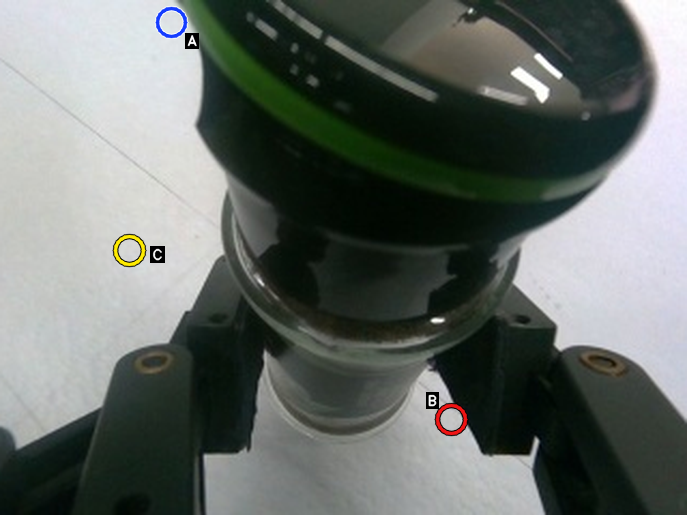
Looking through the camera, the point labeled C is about 18.0 cm away.
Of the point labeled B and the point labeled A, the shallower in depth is the point labeled B.
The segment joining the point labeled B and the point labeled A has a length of 25.0 cm.
